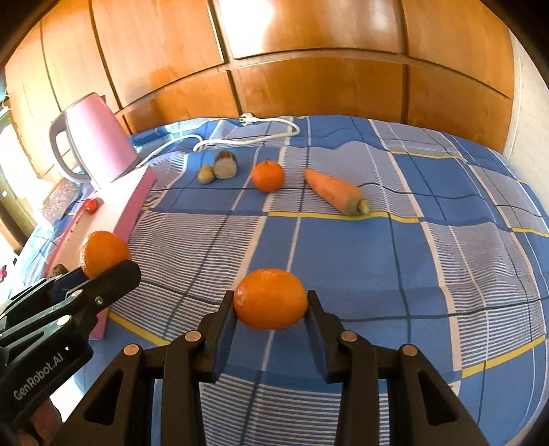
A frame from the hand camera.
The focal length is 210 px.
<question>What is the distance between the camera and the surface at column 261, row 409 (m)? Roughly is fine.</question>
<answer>0.10</answer>
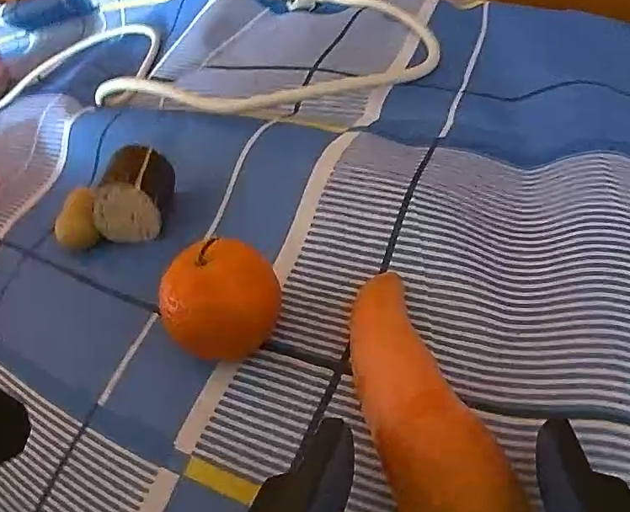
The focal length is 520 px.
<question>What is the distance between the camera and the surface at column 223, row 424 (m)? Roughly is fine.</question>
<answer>0.15</answer>
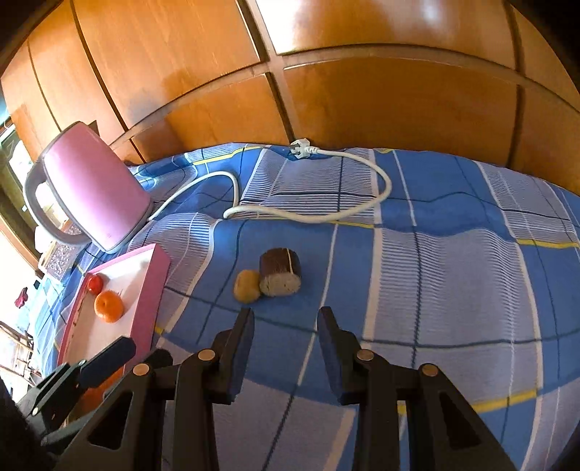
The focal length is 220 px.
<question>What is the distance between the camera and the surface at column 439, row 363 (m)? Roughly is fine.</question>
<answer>0.11</answer>
